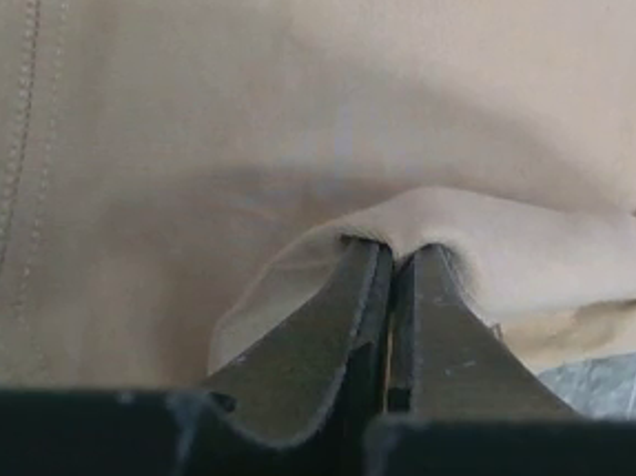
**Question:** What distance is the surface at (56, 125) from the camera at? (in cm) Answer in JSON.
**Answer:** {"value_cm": 21.0}

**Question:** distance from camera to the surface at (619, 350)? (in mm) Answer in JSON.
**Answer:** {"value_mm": 341}

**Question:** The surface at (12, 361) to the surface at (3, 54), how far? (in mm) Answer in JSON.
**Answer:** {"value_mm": 71}

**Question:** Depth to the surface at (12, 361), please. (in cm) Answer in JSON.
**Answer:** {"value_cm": 21.5}

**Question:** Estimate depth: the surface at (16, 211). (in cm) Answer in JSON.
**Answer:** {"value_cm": 20.7}

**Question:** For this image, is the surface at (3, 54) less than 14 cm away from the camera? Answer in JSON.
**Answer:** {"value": false}

